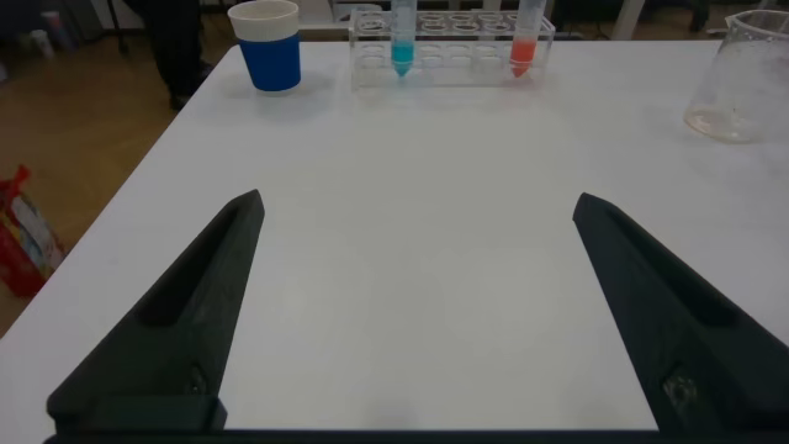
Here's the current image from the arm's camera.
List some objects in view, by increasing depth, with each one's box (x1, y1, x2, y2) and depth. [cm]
- clear glass beaker: [684, 10, 789, 143]; 37.2 cm
- blue and white cup: [228, 0, 301, 92]; 42.4 cm
- plastic test tube: [510, 0, 546, 78]; 45.1 cm
- plastic test tube: [391, 0, 417, 78]; 45.8 cm
- clear plastic tube rack: [350, 10, 555, 89]; 54.4 cm

